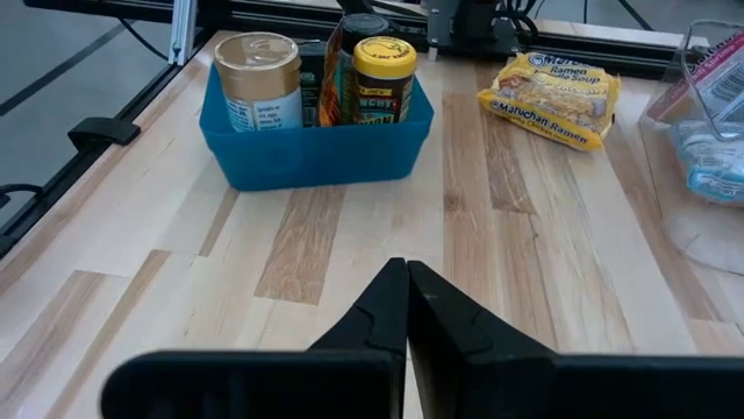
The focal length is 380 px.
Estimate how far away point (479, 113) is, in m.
0.437
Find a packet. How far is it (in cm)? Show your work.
Position in the image: (553, 93)
Edge pixels: (499, 74), (612, 117)
Apparent size = sqrt((612 - 499)^2 + (117 - 74)^2) = 121 px
True size ≈ 12.6 cm
Depth = focal length * true size / apparent size = 380 * 12.6 / 121 = 39.6 cm
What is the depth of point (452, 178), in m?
0.359
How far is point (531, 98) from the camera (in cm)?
39.5
